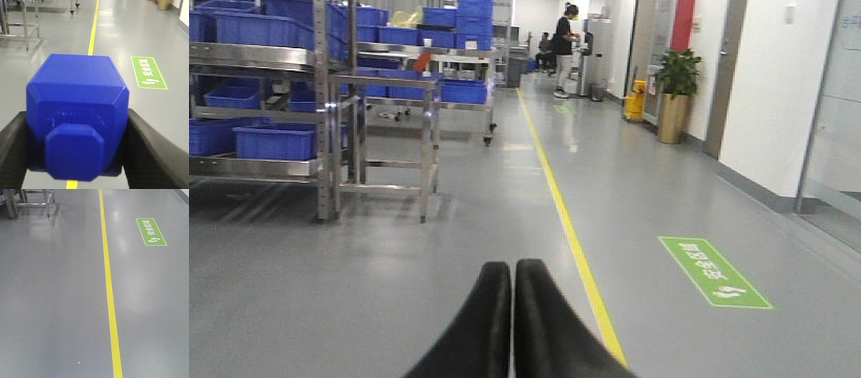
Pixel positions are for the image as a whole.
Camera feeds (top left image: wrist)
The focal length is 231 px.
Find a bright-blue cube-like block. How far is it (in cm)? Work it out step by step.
Location: (76, 100)
Endpoints: (26, 115), (127, 120)
Size in the image = sqrt((127 - 26)^2 + (120 - 115)^2) = 101 px
Physical size: about 4.8 cm
Distance = focal length * physical size / size in the image = 231 * 4.8 / 101 = 11.0 cm
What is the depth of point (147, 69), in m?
2.509
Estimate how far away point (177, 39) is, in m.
3.424
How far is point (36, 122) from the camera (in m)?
0.105
